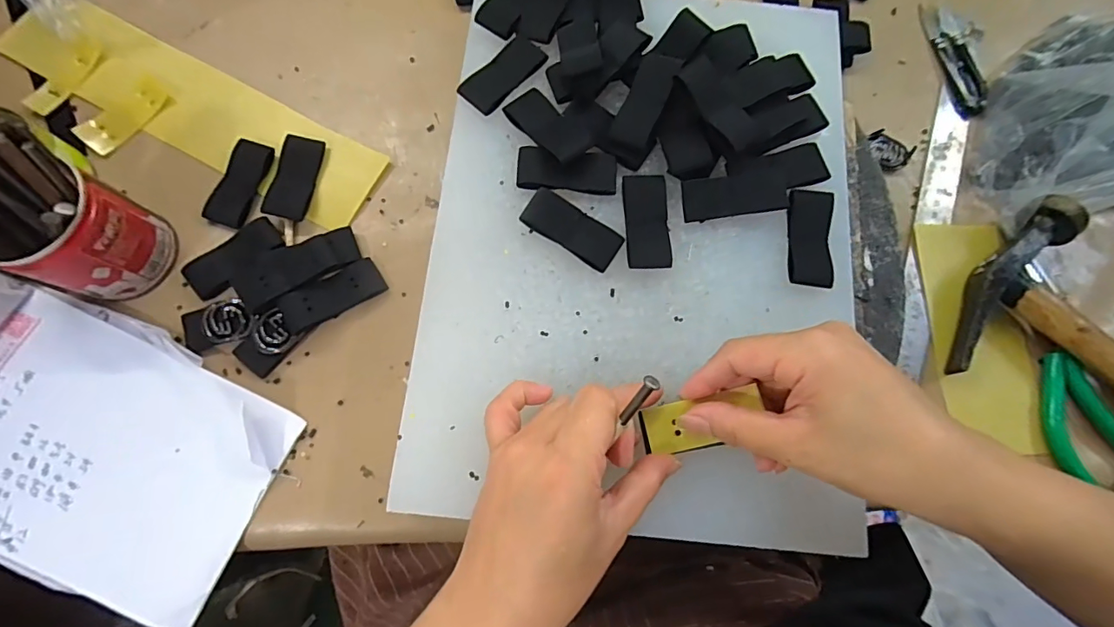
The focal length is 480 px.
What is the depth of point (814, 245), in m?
0.293
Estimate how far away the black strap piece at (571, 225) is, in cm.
29.2
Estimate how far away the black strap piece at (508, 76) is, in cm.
32.0
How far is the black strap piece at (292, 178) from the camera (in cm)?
33.3
